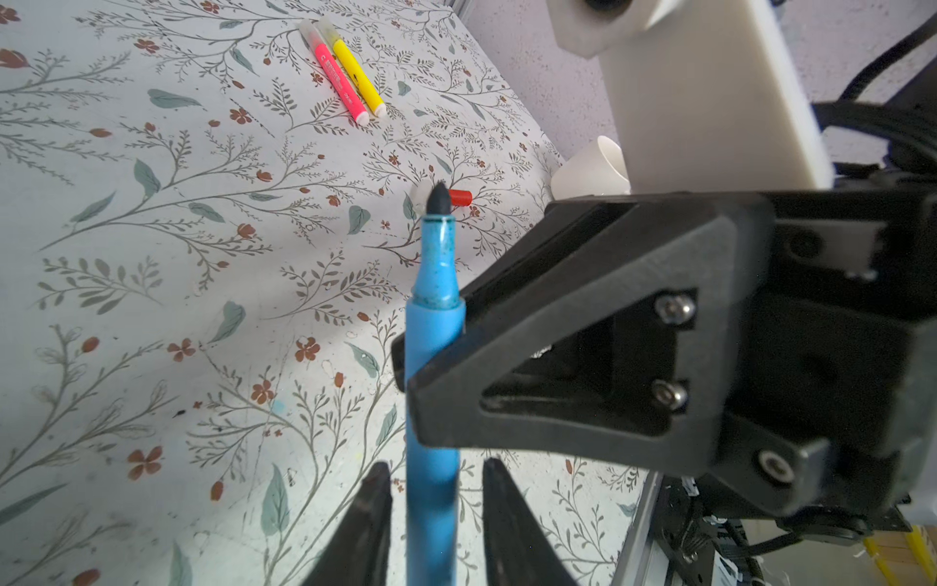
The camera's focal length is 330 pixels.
Scanning this photo from bottom to top, which of the pink pen @ (310, 33) or the red cap @ (460, 196) do you reach last? the pink pen
Turn this picture upside down. Is the red cap @ (460, 196) then on the right or left of the pink pen @ (310, 33)? left
A crop window starts centred on the image; to bring it closer to the flowered table cover @ (210, 233), should it slide right or left? left
In the camera's view, which way would the red cap @ (460, 196) need to slide to line up with the pink pen @ (310, 33): left or right? left
